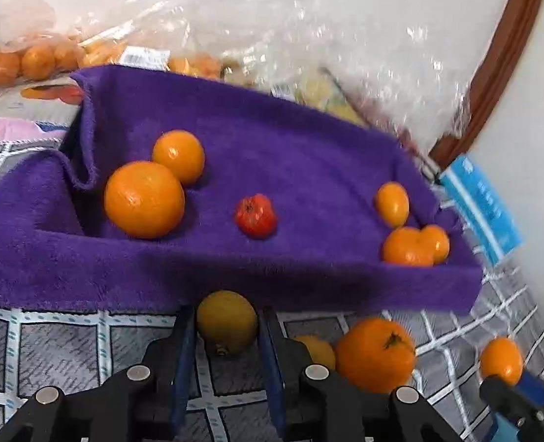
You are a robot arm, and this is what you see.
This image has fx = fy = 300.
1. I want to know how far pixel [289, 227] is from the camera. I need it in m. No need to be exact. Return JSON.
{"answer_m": 0.20}
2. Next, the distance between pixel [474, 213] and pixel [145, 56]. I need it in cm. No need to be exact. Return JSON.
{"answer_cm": 45}
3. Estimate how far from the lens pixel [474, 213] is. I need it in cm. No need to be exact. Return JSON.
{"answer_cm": 36}
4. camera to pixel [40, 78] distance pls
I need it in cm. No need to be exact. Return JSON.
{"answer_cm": 23}
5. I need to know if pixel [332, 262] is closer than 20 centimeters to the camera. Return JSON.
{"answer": true}
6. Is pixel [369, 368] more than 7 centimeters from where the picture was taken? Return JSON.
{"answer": true}
